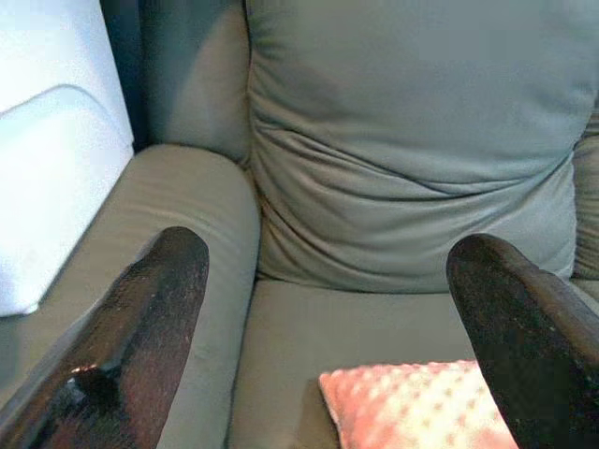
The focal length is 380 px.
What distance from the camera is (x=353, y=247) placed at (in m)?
0.537

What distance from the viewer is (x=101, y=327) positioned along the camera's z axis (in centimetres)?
6.1

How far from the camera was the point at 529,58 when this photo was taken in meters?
0.480

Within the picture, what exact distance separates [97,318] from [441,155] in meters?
0.514

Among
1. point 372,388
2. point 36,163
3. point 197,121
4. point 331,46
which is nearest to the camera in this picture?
point 36,163

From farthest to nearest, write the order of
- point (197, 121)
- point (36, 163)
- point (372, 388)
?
point (197, 121) → point (372, 388) → point (36, 163)

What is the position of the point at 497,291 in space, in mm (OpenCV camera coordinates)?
(41, 14, 81)

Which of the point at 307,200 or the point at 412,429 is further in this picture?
the point at 307,200

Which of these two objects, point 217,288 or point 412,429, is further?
point 217,288

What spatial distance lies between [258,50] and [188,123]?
0.151 metres

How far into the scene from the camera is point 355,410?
0.350 metres

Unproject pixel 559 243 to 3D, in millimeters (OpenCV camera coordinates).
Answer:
(399, 30, 600)

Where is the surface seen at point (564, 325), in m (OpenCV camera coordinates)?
(0.043, 0.017, 0.063)

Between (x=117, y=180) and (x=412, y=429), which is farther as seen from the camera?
(x=117, y=180)

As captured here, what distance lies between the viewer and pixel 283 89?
0.509m

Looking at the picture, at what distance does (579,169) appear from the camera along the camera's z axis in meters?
0.627

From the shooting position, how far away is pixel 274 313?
519 millimetres

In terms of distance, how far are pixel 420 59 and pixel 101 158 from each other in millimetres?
394

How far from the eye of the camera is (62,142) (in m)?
0.340

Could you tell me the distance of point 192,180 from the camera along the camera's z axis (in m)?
0.511

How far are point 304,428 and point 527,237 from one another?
16.99 inches

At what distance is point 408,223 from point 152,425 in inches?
19.49

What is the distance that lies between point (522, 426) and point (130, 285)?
0.262ft
